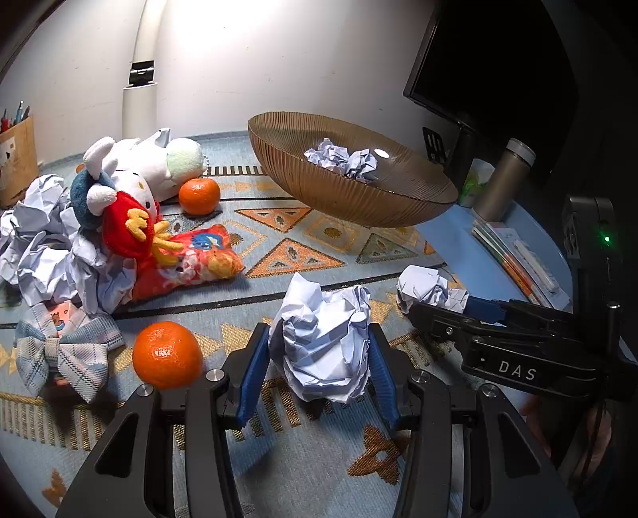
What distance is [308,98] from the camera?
13.17 inches

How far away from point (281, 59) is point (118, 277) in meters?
0.364

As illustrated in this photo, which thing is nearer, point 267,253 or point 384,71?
point 267,253

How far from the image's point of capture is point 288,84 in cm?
30.6

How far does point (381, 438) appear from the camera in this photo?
115 mm

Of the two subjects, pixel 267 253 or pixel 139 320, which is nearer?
pixel 139 320

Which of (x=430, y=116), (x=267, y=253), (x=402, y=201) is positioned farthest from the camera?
(x=430, y=116)

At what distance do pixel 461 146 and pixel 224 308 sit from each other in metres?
0.470

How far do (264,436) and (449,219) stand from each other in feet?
1.349

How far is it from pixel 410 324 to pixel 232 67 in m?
0.396

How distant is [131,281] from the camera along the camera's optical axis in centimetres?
10.8

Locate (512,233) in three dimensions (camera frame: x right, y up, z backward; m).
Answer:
(0.422, 0.069, -0.399)

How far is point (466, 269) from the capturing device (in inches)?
10.82

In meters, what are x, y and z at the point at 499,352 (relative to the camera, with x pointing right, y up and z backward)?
(0.087, -0.041, -0.087)

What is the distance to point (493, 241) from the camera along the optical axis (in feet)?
1.083

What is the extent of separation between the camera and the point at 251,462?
9.2 centimetres

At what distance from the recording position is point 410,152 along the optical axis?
0.349 meters

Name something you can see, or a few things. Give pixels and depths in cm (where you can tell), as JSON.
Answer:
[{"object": "orange-red snack bag", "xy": [195, 259], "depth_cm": 14.7}, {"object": "matte grey metal flask", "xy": [504, 179], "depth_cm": 37.2}, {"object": "orange tangerine", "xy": [199, 196], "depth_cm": 19.5}, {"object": "patterned blue-and-orange woven mat", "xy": [303, 247], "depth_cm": 21.9}, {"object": "pale plaid fabric bow", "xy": [64, 355]}, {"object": "wide ribbed amber glass bowl", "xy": [358, 199]}]
